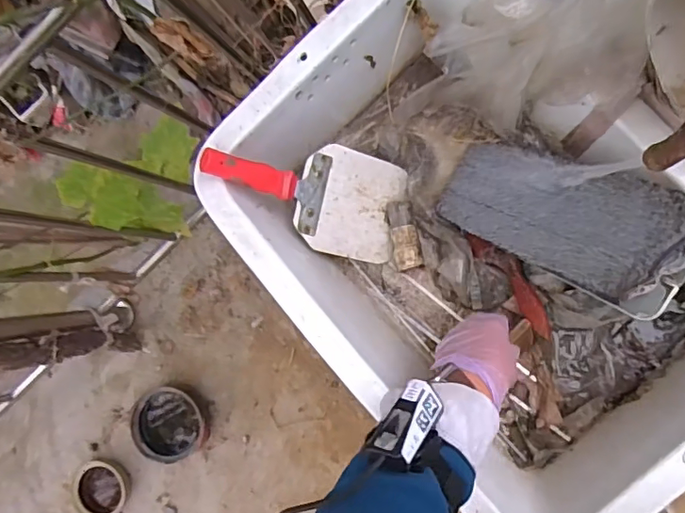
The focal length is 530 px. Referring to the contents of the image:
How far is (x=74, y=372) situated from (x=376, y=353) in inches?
41.65

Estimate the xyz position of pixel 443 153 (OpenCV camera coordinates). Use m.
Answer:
(0.139, -0.139, 0.712)

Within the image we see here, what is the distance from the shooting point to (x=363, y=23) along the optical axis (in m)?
0.59

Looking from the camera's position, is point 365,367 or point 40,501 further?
point 40,501

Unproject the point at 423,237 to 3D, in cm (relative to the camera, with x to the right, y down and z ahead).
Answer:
(11.1, -2.5, 70.3)

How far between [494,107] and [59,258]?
88.8 cm

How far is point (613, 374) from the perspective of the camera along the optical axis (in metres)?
0.62

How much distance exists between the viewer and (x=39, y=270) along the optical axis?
0.99 metres

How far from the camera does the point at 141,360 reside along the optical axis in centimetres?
133.5

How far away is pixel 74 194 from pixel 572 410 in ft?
2.89

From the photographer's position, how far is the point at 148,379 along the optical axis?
4.435 feet

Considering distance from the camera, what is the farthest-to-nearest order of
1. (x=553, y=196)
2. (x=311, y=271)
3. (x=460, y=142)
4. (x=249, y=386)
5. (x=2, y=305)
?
(x=249, y=386), (x=2, y=305), (x=460, y=142), (x=311, y=271), (x=553, y=196)

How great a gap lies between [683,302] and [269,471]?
3.295ft

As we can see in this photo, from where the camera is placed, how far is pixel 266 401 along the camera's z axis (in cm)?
129.2

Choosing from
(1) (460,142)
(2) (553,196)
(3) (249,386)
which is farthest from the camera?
(3) (249,386)

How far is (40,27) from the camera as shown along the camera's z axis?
0.60 m

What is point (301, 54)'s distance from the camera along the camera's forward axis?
60.2 cm

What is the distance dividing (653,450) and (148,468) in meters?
1.15

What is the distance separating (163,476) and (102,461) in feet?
0.53

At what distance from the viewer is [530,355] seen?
2.178 feet

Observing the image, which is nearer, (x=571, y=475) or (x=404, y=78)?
(x=571, y=475)

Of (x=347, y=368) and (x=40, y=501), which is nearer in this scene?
(x=347, y=368)

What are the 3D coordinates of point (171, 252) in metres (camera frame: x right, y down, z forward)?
(-0.408, -0.009, 1.323)
